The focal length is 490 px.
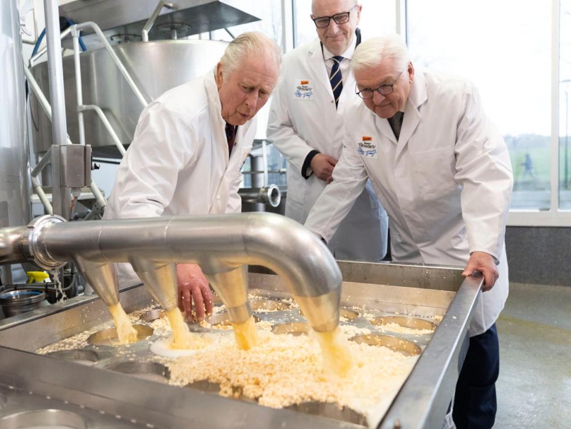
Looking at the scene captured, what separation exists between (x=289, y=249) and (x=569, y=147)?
422 cm

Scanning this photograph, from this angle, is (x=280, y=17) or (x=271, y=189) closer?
(x=271, y=189)

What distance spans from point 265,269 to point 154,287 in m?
0.74

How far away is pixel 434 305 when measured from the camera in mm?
1280

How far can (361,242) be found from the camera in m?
2.37

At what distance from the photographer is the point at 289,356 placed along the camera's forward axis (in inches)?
35.7

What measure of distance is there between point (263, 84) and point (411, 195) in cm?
70

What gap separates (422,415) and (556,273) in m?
4.01

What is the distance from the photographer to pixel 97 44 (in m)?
3.36

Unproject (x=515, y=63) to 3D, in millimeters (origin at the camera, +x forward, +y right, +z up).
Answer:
(4211, 1978, 1297)

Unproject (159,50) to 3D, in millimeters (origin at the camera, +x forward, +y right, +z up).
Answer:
(2719, -700, 912)

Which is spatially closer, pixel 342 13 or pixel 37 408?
pixel 37 408

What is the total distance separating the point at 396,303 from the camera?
1321 millimetres

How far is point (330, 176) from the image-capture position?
2.21m

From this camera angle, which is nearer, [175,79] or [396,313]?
[396,313]

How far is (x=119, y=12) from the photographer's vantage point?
2969 mm

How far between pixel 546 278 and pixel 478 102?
295cm

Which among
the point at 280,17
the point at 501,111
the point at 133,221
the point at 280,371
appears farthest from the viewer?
the point at 280,17

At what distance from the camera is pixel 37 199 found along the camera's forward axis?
8.21 feet

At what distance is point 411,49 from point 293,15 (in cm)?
141

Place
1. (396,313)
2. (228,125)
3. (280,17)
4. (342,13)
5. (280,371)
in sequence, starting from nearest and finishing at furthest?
(280,371) < (396,313) < (228,125) < (342,13) < (280,17)

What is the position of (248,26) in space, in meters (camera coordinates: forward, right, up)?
(4.96, -0.38, 1.91)

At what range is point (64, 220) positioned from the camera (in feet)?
2.80
